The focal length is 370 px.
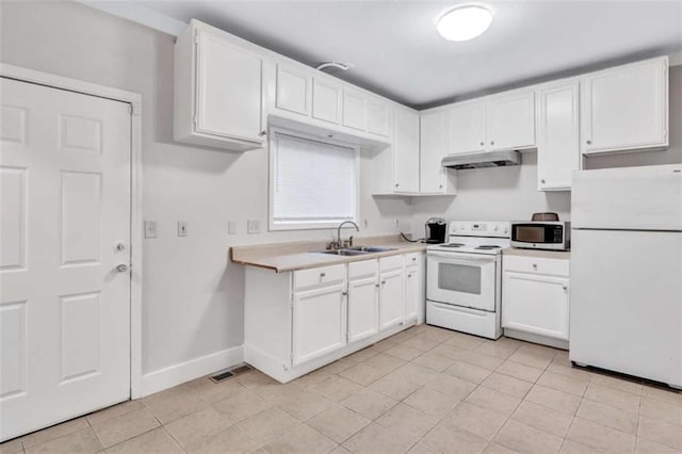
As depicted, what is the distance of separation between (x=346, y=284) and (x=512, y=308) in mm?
1684

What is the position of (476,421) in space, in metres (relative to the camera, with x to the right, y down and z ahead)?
(0.80, 1.14, 2.15)

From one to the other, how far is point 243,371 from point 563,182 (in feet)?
10.7

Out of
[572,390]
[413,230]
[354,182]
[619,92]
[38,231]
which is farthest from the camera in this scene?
[413,230]

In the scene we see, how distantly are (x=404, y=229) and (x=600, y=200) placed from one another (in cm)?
228

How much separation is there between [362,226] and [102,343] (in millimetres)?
2642

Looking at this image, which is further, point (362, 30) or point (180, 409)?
point (362, 30)

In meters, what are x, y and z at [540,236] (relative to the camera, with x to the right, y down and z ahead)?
(1.90, 0.09, 3.47)

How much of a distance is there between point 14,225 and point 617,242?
3.87 metres

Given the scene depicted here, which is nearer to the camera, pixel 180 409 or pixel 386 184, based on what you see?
pixel 180 409

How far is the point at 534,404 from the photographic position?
2340 millimetres

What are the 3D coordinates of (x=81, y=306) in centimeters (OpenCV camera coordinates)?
(-156, 48, 220)

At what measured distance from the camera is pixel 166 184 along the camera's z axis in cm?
253

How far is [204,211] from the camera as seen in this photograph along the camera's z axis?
272 cm

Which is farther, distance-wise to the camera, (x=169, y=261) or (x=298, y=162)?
(x=298, y=162)

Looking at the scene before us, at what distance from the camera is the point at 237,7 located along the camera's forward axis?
7.93 feet

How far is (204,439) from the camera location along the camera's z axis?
197 cm

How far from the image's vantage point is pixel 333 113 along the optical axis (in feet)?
10.8

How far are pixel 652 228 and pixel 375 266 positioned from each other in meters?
2.04

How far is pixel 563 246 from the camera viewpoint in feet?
11.1

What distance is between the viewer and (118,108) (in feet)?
7.61

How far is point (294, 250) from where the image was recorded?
329cm

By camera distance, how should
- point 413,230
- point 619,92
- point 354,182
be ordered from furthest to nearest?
point 413,230 > point 354,182 > point 619,92
